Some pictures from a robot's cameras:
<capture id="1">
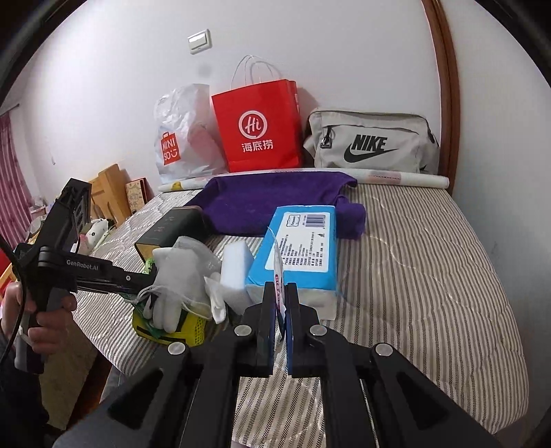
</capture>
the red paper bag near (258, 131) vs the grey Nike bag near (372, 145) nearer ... the grey Nike bag
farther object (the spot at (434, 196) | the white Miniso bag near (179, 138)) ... the white Miniso bag near (179, 138)
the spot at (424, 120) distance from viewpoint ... 16 inches
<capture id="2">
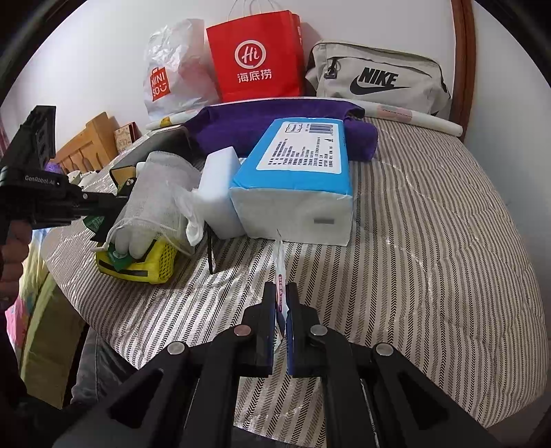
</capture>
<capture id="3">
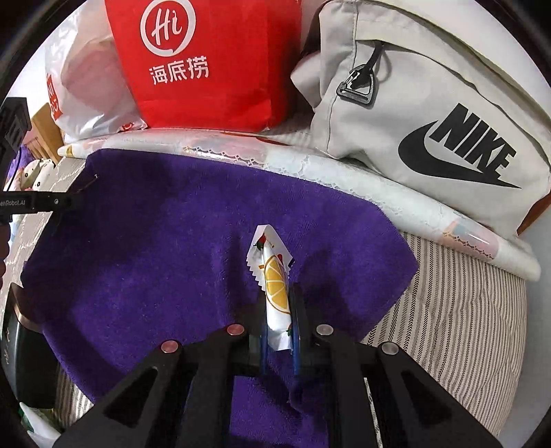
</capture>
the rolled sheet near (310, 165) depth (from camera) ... 6 inches
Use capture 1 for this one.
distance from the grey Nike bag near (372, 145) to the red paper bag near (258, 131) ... 12 inches
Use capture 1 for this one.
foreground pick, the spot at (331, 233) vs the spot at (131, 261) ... the spot at (331, 233)
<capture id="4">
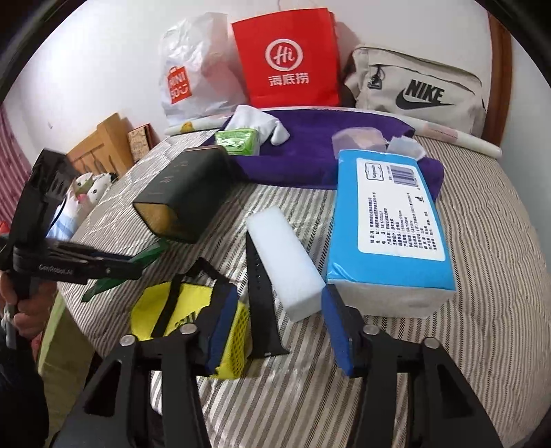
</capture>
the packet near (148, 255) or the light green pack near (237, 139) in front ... the packet
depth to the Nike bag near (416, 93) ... 12 inches
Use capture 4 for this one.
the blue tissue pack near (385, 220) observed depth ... 5 inches
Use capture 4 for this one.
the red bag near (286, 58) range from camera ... 14 inches
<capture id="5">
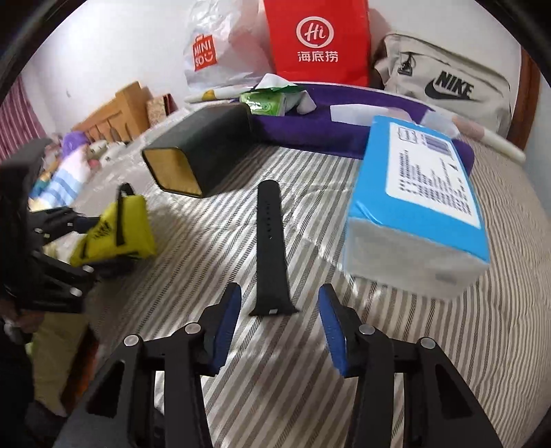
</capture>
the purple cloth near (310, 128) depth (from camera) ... 9 inches
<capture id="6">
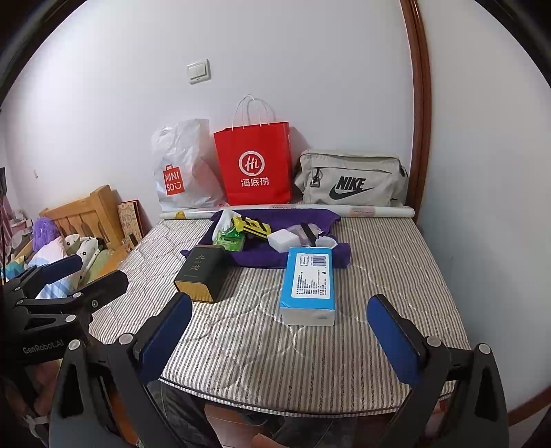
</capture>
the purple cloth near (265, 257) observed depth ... 18 inches
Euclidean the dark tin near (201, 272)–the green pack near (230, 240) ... 5 inches
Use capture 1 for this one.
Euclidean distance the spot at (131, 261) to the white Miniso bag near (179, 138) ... 15 inches
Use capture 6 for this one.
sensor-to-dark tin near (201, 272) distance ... 16 inches
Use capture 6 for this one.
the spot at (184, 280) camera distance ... 15 inches
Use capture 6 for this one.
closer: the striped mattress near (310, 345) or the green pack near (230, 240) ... the striped mattress
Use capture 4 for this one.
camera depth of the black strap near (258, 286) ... 7 inches
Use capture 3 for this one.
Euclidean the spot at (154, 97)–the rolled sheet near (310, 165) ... 10 inches
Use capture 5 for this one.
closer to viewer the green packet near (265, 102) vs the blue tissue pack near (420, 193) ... the blue tissue pack
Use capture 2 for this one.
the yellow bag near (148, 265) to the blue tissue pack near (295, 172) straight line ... 5 inches
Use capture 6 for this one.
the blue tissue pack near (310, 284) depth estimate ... 14 inches
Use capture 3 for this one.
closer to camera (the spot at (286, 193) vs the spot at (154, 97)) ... the spot at (286, 193)
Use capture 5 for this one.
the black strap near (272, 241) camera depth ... 6 inches
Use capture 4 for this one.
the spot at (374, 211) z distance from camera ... 6 inches
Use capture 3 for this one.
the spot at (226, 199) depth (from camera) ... 6 inches
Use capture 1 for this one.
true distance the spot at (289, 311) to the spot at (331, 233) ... 7 inches
